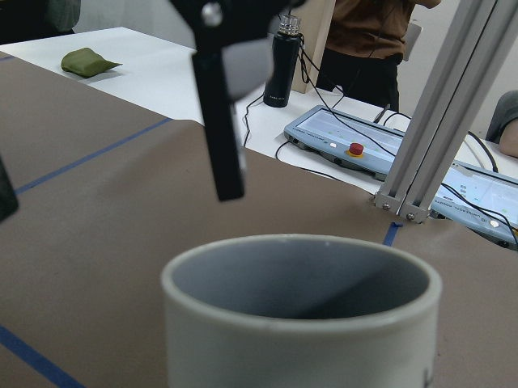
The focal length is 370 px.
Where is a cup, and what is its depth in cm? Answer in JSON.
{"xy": [276, 310], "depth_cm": 15.3}
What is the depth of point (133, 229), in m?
0.41
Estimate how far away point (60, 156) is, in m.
0.51
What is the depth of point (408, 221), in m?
0.50
